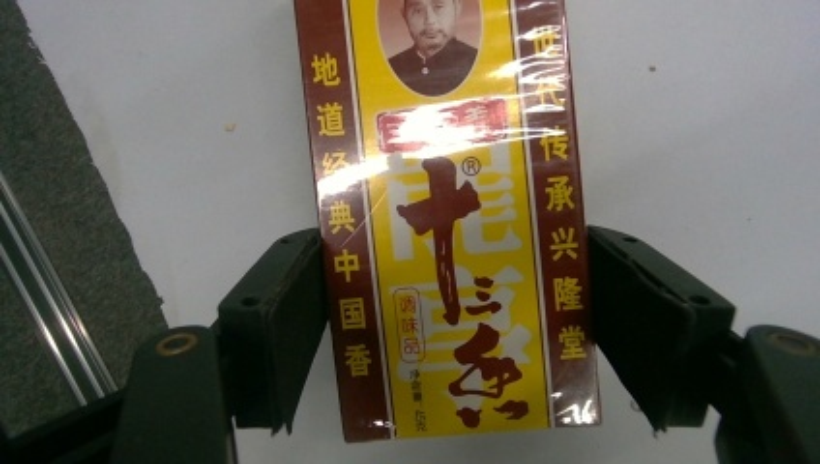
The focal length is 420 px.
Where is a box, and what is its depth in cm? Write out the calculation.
Location: (436, 74)
Edges: (322, 224), (580, 199)
Apparent span = √((580 − 322)² + (224 − 199)²) = 259 px
True span ≈ 5.4 cm
Distance from the camera = focal length × true span ÷ apparent span = 420 × 5.4 ÷ 259 = 8.8 cm
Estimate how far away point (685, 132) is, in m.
0.112
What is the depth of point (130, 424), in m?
0.047
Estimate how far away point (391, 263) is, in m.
0.093
